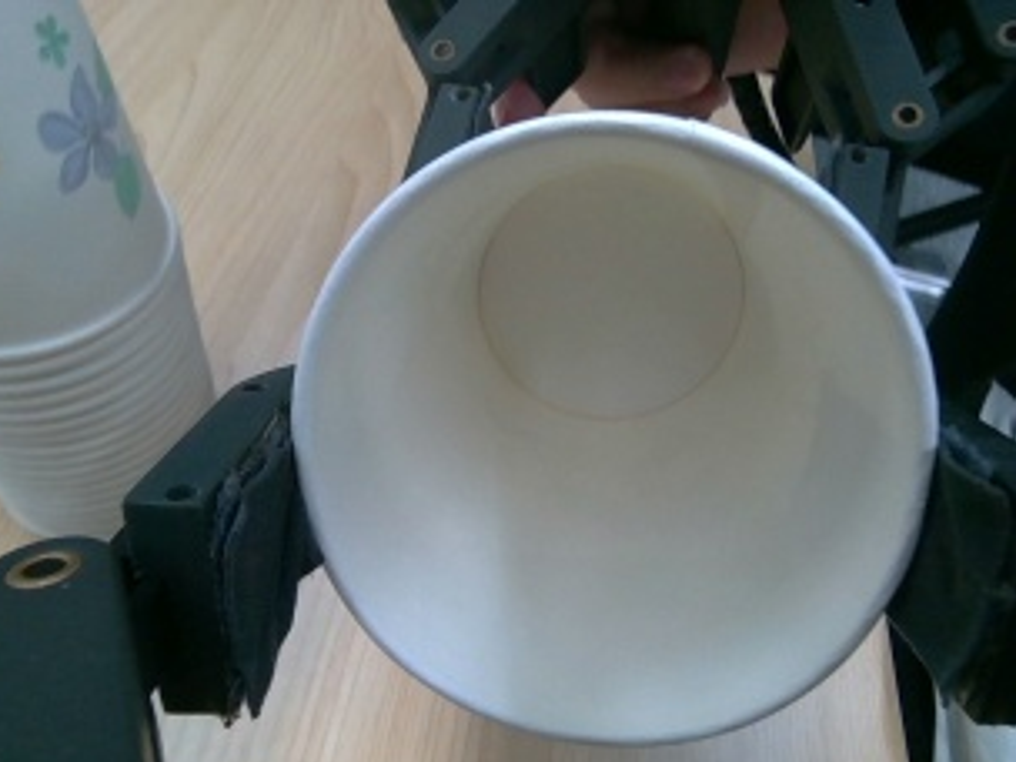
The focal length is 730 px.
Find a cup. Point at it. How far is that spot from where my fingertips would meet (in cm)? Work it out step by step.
Where the fingertips would meet: pixel (559, 449), depth ≈ 11.4 cm
Cup: pixel (609, 436), depth ≈ 14.5 cm
Ahead = object depth - fingertip depth = 14.5 - 11.4 = 3.1 cm
Right of the fingertips ≈ 1.3 cm
Down from the fingertips ≈ -0.1 cm
Distance = sqrt(ahead^2 + right^2 + down^2) = sqrt(3.1^2 + 1.3^2 + (-0.1)^2) = 3.4 cm
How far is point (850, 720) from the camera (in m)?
0.24
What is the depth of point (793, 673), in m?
0.09
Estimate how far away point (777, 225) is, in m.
0.09
